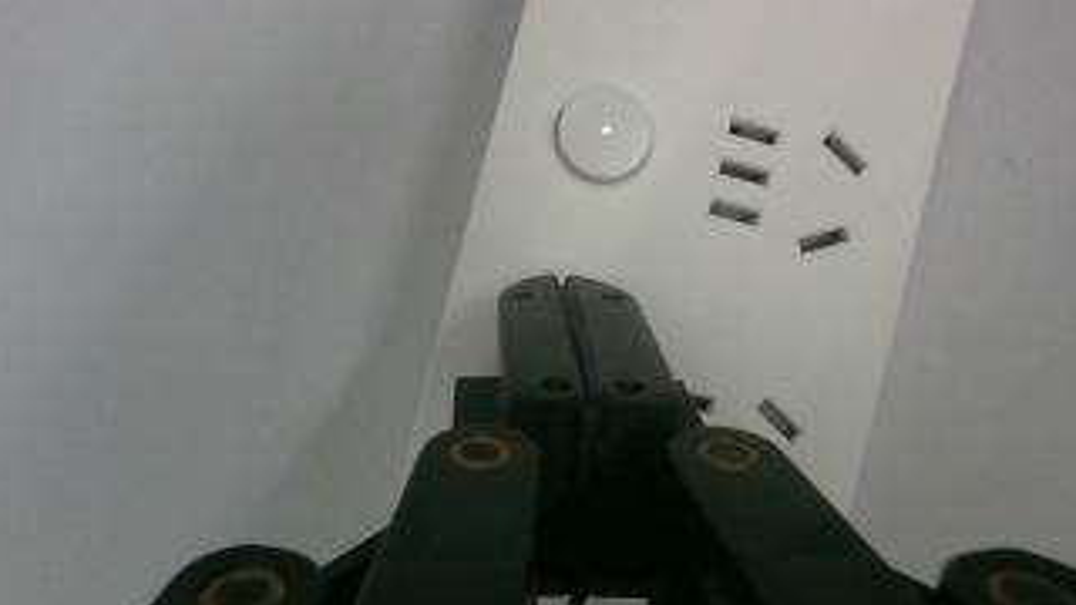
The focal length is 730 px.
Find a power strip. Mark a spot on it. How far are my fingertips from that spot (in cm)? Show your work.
Where the fingertips would meet: at (540, 341), depth ≈ 10.8 cm
Power strip: at (714, 146), depth ≈ 11.3 cm
Forward = object depth - fingertip depth = 11.3 - 10.8 = 0.5 cm
Right of the fingertips ≈ 2.7 cm
Down from the fingertips ≈ -3.1 cm
Distance = √(forward² + right² + down²) = √(0.5² + 2.7² + (-3.1)²) = 4.1 cm
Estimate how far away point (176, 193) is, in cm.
14.1
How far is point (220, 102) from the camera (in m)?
0.142
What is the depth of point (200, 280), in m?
0.141
